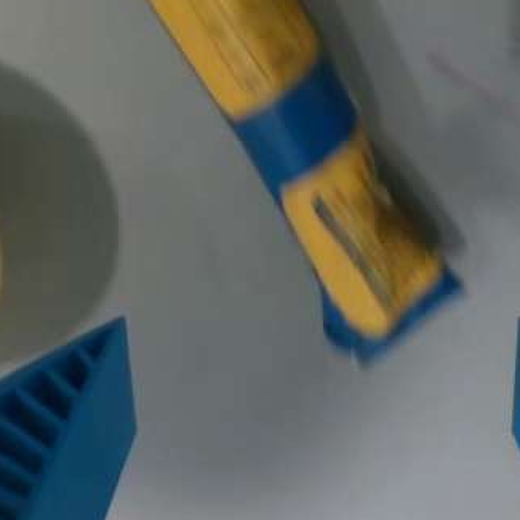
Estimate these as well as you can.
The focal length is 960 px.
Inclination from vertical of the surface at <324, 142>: 68°
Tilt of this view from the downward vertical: 19°
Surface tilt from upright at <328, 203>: 88°
